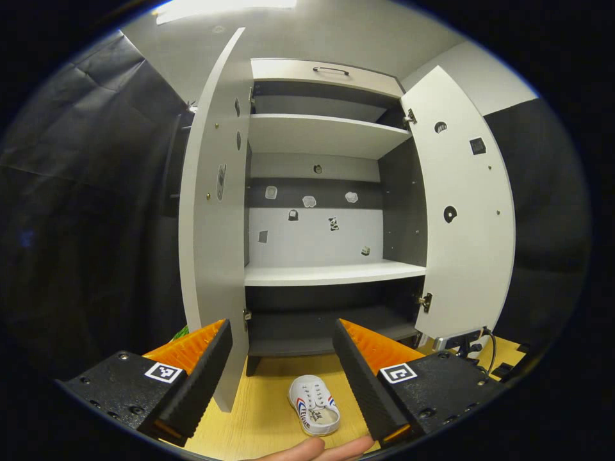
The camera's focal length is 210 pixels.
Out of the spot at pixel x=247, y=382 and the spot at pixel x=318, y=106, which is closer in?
The spot at pixel x=247, y=382
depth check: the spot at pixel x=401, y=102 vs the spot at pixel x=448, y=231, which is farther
The spot at pixel x=401, y=102
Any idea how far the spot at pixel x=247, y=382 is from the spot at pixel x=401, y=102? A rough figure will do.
978 mm
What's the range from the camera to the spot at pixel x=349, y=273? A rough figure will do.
454 mm
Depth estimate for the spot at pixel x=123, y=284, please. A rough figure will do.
460 mm
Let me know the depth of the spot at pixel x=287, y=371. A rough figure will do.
410 mm
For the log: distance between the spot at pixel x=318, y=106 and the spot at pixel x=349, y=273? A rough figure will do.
612 mm
